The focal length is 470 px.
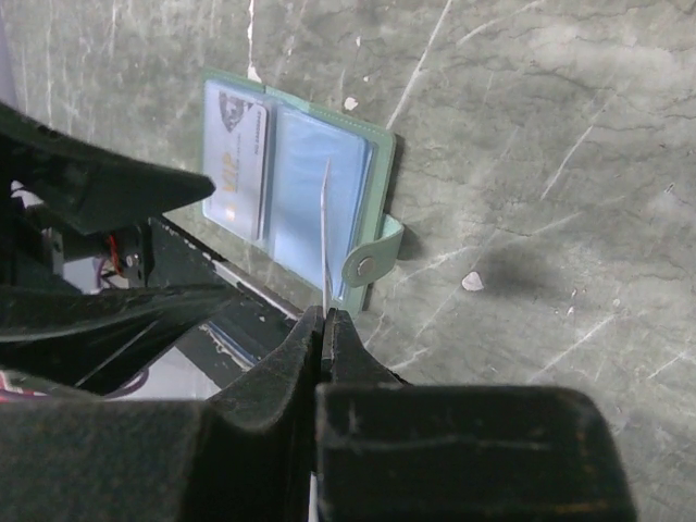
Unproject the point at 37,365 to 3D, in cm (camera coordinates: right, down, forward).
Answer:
(-11.9, 4.0, 17.9)

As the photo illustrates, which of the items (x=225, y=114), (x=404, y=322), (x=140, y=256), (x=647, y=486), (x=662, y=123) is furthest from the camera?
(x=140, y=256)

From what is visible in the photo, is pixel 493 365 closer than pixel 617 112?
No

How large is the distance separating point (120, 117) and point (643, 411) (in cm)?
44.0

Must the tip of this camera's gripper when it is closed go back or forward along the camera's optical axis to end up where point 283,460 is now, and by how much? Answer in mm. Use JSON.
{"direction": "back", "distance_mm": 98}

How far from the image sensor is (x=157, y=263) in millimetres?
437

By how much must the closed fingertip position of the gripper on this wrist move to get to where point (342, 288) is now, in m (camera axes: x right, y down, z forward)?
(0.002, -0.002, 0.120)

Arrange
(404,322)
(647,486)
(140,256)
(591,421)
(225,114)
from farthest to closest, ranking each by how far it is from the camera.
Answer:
(140,256), (225,114), (404,322), (647,486), (591,421)

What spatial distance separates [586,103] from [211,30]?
9.30 inches

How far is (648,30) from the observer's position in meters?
0.15

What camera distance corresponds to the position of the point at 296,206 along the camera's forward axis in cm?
26.9

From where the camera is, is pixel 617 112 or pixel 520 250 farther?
pixel 520 250

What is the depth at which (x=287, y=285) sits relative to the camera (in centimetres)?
31.1

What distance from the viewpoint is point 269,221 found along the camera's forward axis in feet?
0.95

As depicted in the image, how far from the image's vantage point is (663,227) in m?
0.16

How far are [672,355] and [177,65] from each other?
33.9 cm

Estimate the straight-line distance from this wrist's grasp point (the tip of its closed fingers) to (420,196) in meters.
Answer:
0.10

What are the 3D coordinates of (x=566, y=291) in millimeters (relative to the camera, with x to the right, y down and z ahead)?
(86, 12, 186)

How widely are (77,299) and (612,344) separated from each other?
20.5 centimetres

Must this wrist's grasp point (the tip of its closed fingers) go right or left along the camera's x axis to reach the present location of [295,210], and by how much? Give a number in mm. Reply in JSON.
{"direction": "left", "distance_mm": 25}

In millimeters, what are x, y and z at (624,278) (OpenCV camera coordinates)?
(101, 6, 171)

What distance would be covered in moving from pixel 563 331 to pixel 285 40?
0.20 metres

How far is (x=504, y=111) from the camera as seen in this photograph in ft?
0.61

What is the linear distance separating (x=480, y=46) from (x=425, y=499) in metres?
0.19

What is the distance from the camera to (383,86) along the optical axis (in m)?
0.22

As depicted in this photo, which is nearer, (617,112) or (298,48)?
(617,112)

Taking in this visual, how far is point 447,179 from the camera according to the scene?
8.28 inches
